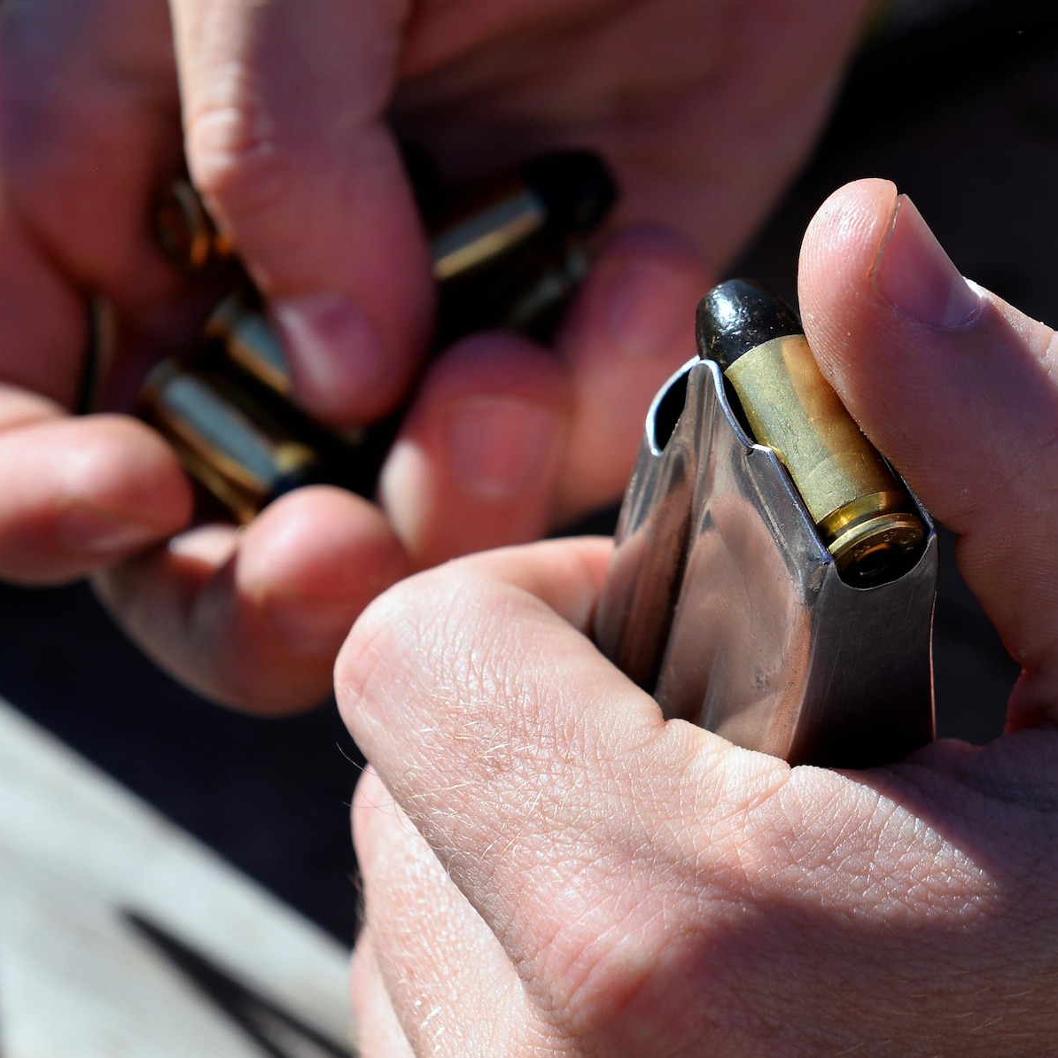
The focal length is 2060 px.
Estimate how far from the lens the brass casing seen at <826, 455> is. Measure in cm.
17.6
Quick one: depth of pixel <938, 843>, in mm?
181
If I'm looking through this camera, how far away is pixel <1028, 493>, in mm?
179
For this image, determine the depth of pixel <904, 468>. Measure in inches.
7.1
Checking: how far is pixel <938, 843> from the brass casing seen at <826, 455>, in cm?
3.6
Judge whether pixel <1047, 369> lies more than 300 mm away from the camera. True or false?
false
